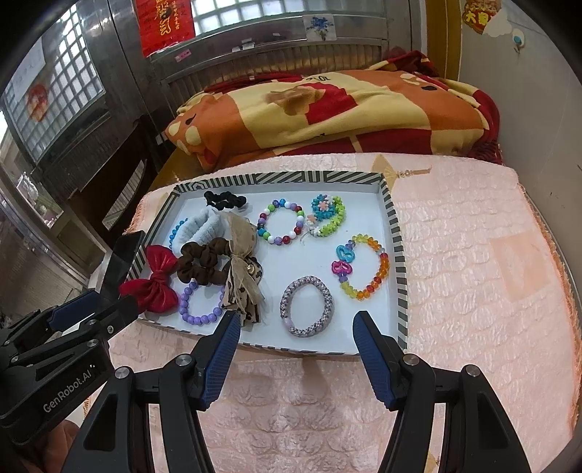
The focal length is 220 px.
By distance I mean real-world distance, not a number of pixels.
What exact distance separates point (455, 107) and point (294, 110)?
282 millimetres

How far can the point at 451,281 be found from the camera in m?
0.21

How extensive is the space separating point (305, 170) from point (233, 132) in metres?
0.13

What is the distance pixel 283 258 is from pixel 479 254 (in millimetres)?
264

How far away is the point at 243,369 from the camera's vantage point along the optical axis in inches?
7.84

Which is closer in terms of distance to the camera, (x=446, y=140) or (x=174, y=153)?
(x=446, y=140)

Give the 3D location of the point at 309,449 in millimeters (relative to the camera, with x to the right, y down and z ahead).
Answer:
(15, 174, 148)

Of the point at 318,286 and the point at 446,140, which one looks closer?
the point at 318,286

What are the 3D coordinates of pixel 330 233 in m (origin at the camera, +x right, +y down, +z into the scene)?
(0.046, -0.030, 0.270)

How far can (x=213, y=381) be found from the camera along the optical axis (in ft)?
0.24

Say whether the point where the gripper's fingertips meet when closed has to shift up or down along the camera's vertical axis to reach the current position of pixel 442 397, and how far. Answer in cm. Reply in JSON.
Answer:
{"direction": "down", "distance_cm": 1.7}

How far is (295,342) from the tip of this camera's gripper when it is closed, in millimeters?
90

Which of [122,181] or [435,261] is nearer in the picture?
[435,261]

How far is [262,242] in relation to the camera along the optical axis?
10.95 inches

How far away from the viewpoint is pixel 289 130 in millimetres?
312

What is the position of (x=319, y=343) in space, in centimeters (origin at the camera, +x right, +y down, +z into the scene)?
(2.5, 8.2, 20.3)

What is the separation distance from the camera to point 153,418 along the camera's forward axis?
0.17 meters

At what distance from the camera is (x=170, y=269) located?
10.36 inches

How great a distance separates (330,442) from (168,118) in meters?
0.81

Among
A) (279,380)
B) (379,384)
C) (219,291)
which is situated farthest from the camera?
(219,291)

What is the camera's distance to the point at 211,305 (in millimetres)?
240

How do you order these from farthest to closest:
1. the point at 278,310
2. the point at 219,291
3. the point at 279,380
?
1. the point at 219,291
2. the point at 278,310
3. the point at 279,380

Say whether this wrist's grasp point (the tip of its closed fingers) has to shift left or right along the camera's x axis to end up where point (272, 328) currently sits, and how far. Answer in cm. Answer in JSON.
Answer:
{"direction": "left", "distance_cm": 2.2}

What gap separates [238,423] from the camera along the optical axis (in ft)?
0.55

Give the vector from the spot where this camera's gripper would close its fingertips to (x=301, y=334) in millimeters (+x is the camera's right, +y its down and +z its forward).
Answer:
(6, 37, 76)

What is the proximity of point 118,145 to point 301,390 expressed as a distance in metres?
0.88

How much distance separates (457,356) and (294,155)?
355 mm
